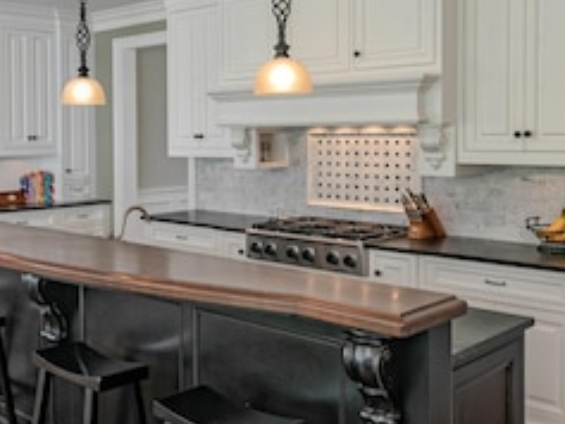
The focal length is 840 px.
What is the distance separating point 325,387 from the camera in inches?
97.0

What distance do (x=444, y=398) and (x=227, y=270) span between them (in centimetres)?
81

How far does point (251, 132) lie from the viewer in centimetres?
569

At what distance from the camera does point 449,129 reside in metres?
4.64

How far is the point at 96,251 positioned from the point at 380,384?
4.76ft

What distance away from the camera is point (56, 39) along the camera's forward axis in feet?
23.8

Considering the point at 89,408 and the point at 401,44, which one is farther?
the point at 401,44

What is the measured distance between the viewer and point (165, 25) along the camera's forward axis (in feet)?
22.3

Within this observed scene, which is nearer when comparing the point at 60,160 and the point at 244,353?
the point at 244,353

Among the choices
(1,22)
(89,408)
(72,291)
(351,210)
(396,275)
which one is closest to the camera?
(89,408)

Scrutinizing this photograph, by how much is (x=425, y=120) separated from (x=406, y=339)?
2579 millimetres

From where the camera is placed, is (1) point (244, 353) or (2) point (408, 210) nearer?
(1) point (244, 353)

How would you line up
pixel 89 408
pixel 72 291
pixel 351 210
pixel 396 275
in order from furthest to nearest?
pixel 351 210
pixel 396 275
pixel 72 291
pixel 89 408

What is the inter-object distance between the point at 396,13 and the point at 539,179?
1.18 metres

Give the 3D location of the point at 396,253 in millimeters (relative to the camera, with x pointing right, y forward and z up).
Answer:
(584, 4441, -223)

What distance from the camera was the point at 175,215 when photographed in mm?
6035

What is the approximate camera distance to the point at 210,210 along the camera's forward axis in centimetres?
629

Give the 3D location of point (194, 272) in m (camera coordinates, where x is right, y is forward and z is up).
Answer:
(-0.29, 2.67, -0.20)

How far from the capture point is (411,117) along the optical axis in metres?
4.61

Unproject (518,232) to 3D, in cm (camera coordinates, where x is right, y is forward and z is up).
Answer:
(127, 475, -12)

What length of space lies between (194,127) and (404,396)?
13.1 feet

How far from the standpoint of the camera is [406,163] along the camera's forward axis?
17.0ft

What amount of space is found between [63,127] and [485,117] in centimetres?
413
